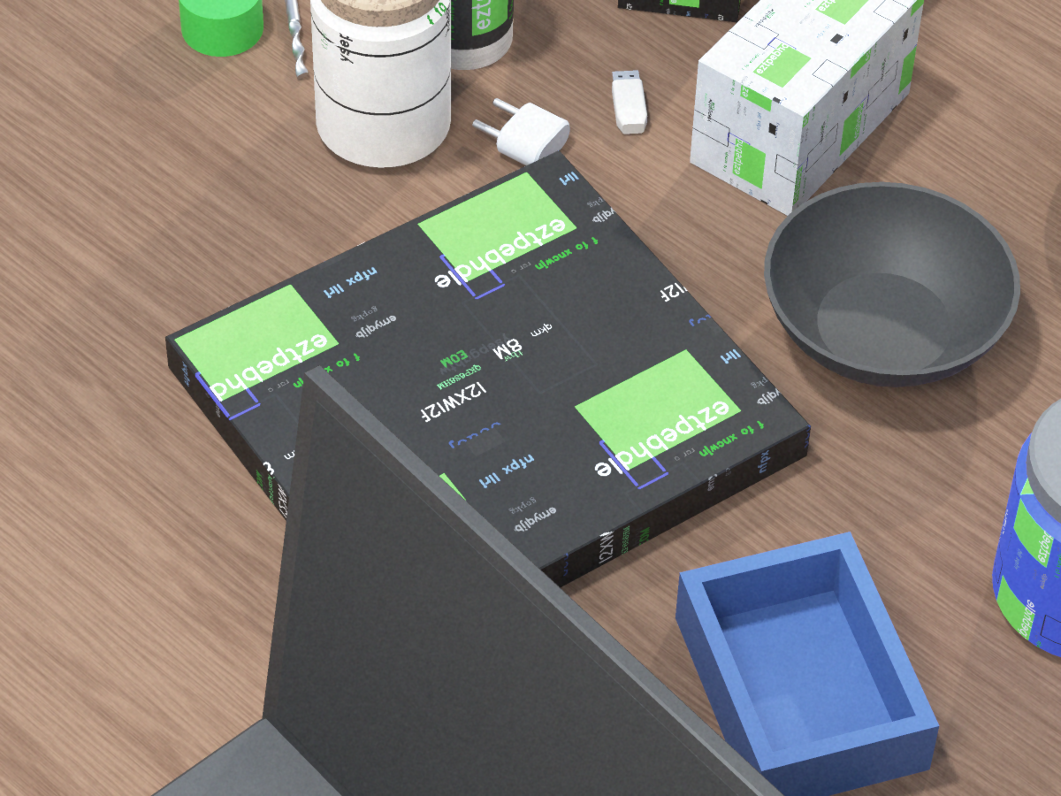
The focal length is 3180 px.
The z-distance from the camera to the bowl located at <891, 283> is 1.61m.
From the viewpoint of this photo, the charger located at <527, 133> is 1.65m away.
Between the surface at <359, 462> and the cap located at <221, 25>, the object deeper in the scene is the cap located at <221, 25>.
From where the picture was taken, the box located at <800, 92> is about 1.59m away.
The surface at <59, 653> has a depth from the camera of 1.46m.
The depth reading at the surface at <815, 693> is 1.45m.
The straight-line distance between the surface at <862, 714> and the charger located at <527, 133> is 0.38m.
